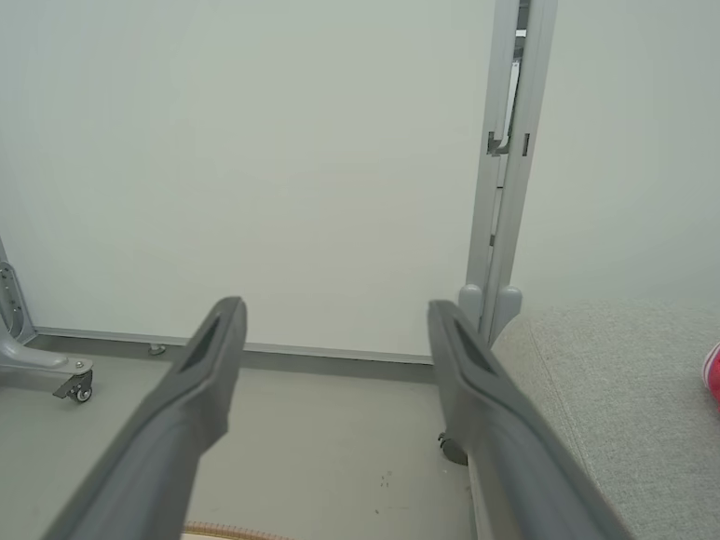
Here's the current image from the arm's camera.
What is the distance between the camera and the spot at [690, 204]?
29.6 inches
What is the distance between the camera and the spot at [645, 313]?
19.9 inches
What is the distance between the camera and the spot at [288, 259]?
33.7 inches
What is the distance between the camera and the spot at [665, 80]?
27.1 inches
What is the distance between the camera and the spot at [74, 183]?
32.7 inches
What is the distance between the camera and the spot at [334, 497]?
27.1 inches
